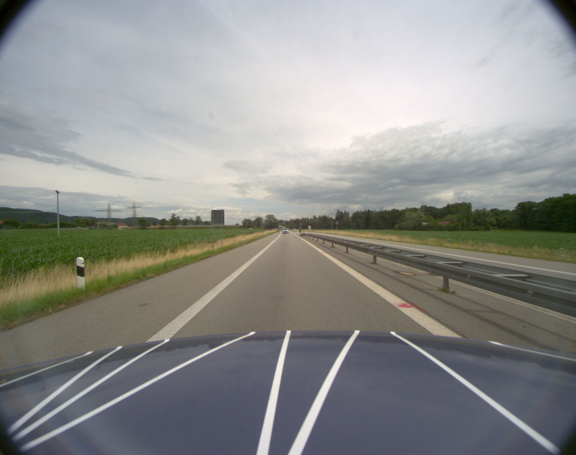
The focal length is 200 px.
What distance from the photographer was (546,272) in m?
7.75

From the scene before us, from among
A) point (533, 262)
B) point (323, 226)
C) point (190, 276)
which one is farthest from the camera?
point (323, 226)

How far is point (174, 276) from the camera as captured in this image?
7.53 m

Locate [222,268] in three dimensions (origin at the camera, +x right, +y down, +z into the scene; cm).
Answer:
(-293, 170, 893)

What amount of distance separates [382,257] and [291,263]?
4.13m

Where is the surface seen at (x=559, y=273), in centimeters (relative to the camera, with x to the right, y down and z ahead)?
(1021, 164, 763)

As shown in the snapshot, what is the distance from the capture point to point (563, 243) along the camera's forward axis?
3782 cm

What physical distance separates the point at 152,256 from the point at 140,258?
2531mm

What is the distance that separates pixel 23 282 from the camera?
10.1m

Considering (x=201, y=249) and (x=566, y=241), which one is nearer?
(x=201, y=249)

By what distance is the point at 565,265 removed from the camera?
29.6 ft

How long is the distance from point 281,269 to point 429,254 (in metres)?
10.3

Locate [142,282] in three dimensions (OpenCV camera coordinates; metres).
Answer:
(-4.79, 1.74, 6.61)

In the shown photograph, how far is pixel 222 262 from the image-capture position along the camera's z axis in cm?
1066

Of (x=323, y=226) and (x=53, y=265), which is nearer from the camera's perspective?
(x=53, y=265)

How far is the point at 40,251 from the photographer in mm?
20199

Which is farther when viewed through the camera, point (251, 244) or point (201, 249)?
point (201, 249)

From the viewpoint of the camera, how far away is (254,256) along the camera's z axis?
41.2 feet

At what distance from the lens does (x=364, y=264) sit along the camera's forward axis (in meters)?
9.56

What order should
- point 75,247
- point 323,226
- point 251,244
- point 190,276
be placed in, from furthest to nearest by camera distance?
point 323,226, point 75,247, point 251,244, point 190,276

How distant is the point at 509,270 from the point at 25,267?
88.1 feet

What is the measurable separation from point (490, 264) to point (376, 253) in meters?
6.24

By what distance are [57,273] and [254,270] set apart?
12023 millimetres
